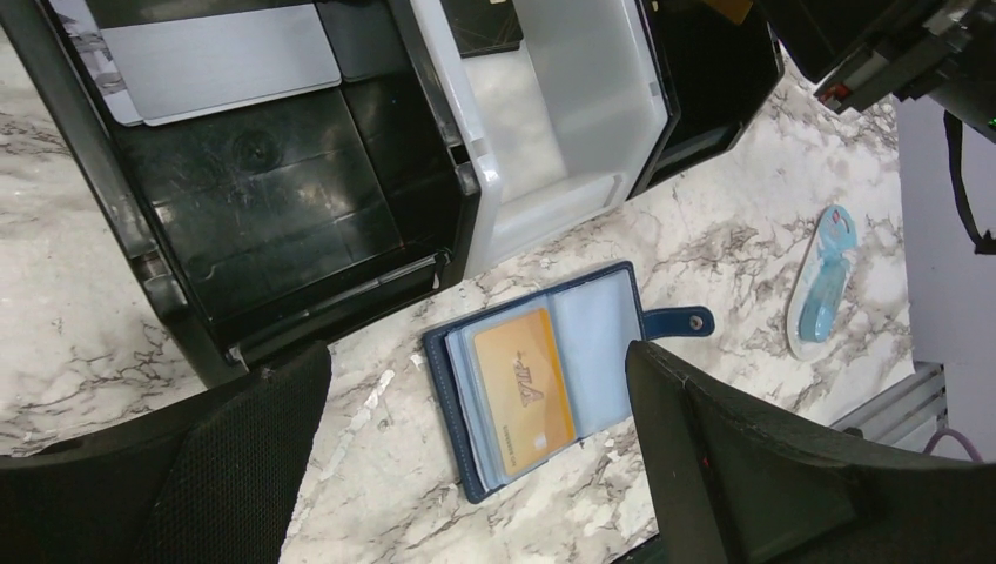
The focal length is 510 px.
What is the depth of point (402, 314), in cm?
27.1
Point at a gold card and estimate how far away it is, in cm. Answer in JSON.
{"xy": [526, 382], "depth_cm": 30.0}
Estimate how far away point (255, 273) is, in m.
0.231
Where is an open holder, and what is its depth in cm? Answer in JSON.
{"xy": [605, 311], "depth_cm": 33.0}
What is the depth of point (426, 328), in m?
0.279
